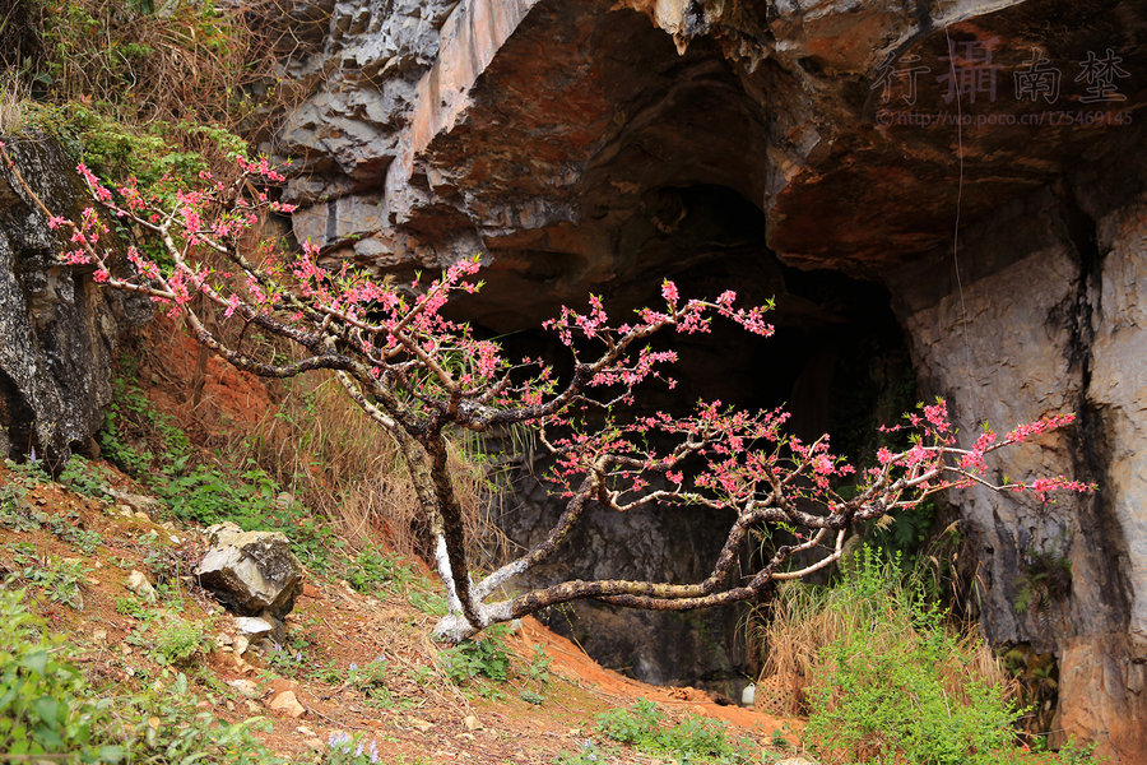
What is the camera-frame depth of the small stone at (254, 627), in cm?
311.5
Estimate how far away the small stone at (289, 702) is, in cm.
269.9
